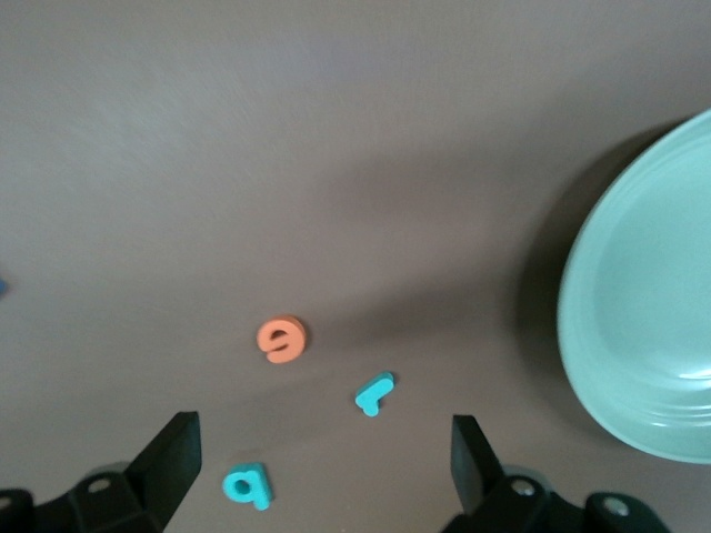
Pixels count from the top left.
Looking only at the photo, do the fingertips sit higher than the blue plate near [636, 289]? No
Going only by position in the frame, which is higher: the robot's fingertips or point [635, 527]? The robot's fingertips
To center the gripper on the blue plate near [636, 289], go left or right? Right
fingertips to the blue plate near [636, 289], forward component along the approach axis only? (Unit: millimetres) Approx. 71 millimetres
